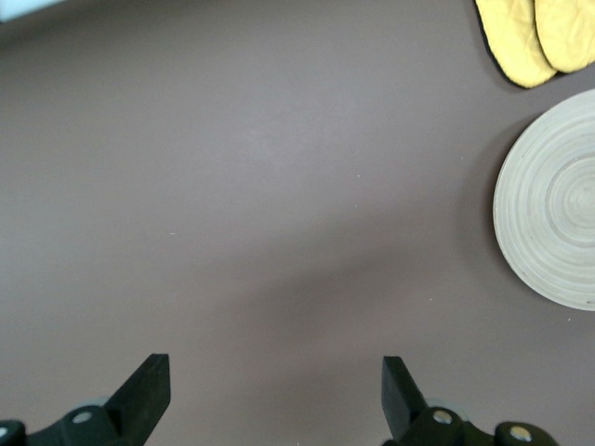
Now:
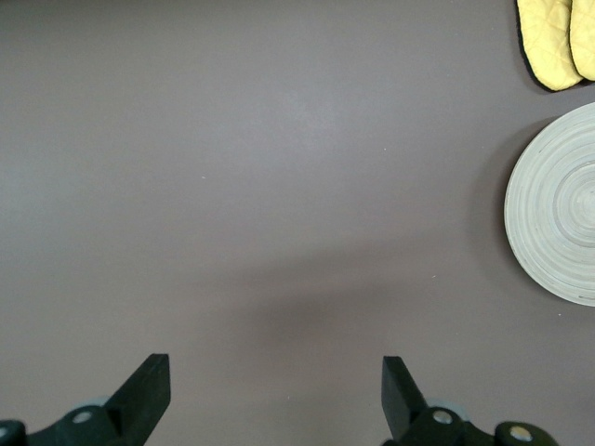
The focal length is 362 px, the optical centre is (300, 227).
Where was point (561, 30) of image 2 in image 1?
[526, 23]
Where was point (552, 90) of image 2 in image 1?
[527, 87]
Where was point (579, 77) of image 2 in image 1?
[553, 71]
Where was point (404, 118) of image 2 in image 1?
[374, 139]
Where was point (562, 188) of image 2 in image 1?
[553, 189]
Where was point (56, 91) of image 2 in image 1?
[5, 164]
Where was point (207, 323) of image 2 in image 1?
[201, 379]
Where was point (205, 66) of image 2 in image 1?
[156, 115]
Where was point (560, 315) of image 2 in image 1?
[569, 320]
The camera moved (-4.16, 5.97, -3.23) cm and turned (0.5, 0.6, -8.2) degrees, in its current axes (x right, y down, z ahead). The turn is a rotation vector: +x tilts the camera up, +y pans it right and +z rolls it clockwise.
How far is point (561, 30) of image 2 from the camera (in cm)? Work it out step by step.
In image 1: (526, 23)
Lens distortion: small
With the camera's turn undone = (526, 23) rotated by (-0.5, -0.6, 8.2) degrees = (546, 62)
Shift in y = 62 − 30 = 32 px
Pixels from centre = 62 − 227 = -165 px
Depth = (focal length × move down − pixels from centre × move ahead) / shift = (362 × 5.97 − (-165) × (-3.23)) / 32 = (2161.14 − 532.95) / 32 = 1628.19 / 32 = 50.9 cm
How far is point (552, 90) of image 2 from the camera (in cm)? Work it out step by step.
In image 1: (527, 87)
Lens distortion: small
With the camera's turn undone = (527, 87) rotated by (-0.5, -0.6, 8.2) degrees = (538, 125)
Shift in y = 125 − 90 = 35 px
Pixels from centre = 125 − 227 = -102 px
Depth = (focal length × move down − pixels from centre × move ahead) / shift = (362 × 5.97 − (-102) × (-3.23)) / 35 = (2161.14 − 329.46) / 35 = 1831.68 / 35 = 52.3 cm
